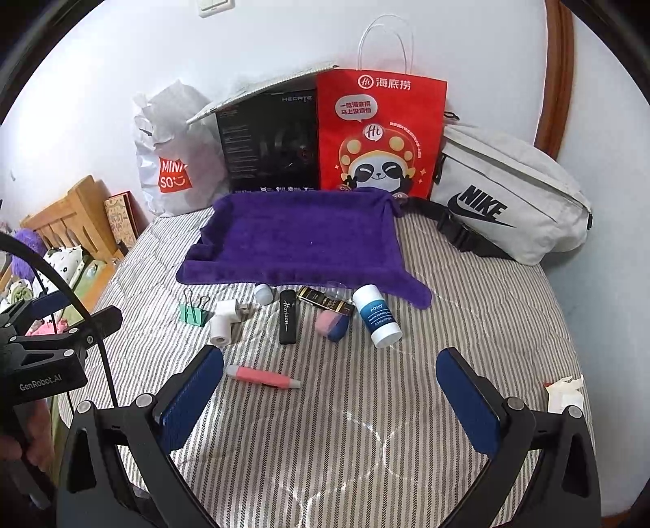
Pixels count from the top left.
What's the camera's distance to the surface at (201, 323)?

12.4 in

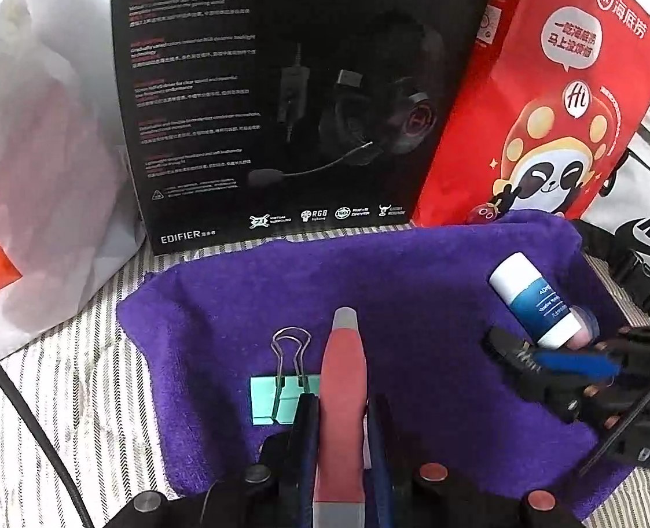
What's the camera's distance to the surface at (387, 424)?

3.7 in

